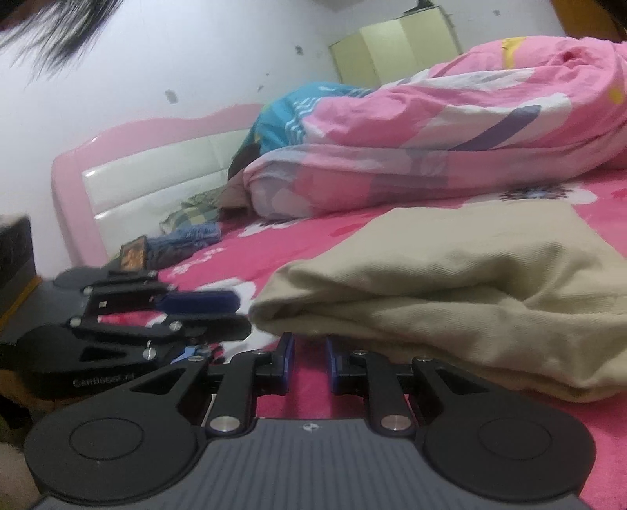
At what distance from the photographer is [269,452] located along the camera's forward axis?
4.6cm

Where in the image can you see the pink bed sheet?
[297,255]

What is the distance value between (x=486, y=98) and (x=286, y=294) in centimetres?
57.2

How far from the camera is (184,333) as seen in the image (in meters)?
0.16

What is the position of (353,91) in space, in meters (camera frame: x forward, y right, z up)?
(0.859, 0.146, 0.606)

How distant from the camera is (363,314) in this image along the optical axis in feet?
0.44

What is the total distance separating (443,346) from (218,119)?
5.153 ft

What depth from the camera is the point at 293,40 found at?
1785 mm

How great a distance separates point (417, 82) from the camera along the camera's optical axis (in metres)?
0.49

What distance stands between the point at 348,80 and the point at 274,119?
193.4 cm

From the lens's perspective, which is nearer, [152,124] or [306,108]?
[306,108]

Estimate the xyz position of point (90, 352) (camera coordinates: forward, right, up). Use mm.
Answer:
(115, -113, -43)

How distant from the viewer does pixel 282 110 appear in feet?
2.35

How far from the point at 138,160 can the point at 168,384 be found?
1284 mm

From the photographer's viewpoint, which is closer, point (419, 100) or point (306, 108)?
point (419, 100)

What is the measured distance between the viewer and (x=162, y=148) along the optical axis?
43.80 inches

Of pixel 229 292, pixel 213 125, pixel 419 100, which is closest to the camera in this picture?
pixel 229 292

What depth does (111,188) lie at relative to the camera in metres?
0.95
